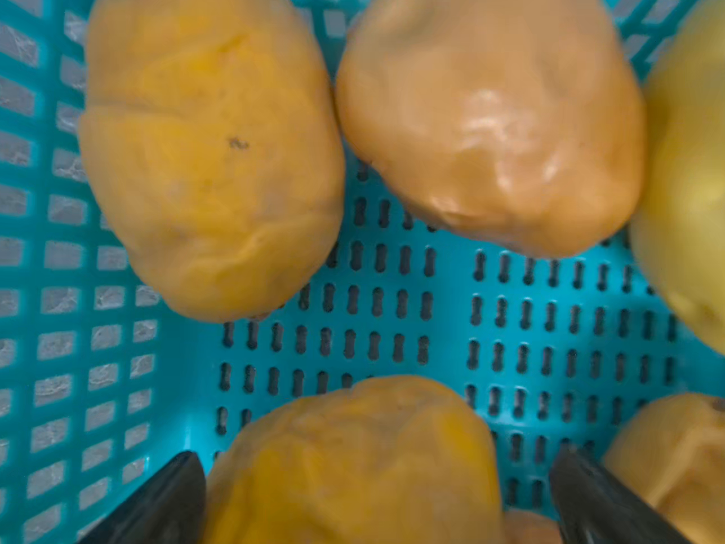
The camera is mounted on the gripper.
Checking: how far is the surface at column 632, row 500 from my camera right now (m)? 0.073 m
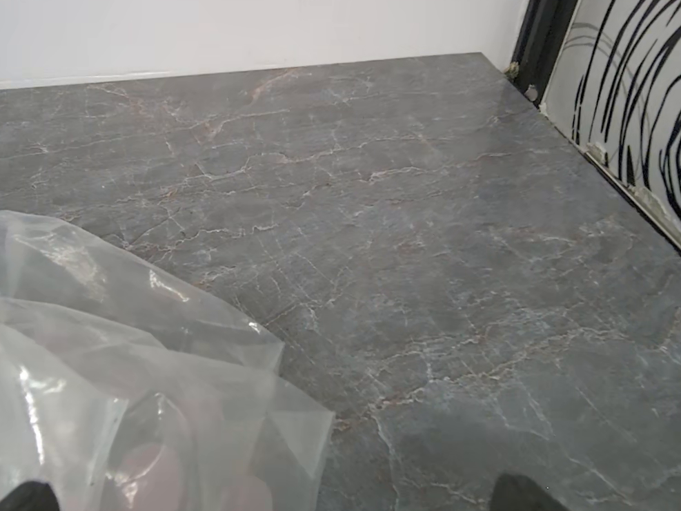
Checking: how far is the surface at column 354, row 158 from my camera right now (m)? 0.351 m
